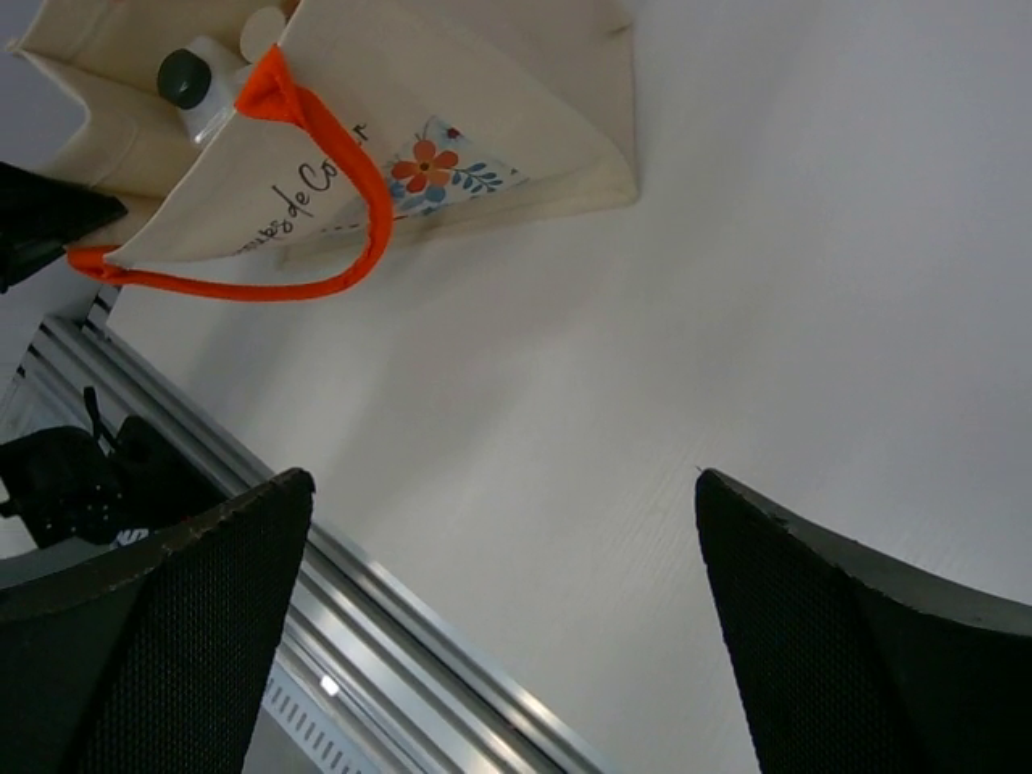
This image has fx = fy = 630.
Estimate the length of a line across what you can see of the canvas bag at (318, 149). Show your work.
Real size ~ 37.2 cm
Edges: (63, 149), (632, 149)
Size in the image = 632 - 63 = 569 px
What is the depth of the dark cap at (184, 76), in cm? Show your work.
Real size ~ 3.5 cm
Edges: (168, 101), (198, 57)
Size in the image = sqrt((198 - 168)**2 + (101 - 57)**2) = 53 px
Distance from the camera = focal length * real size / size in the image = 630 * 3.5 / 53 = 41.6 cm
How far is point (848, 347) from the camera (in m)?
0.39
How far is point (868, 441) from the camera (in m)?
0.38
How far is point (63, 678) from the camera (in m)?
0.07
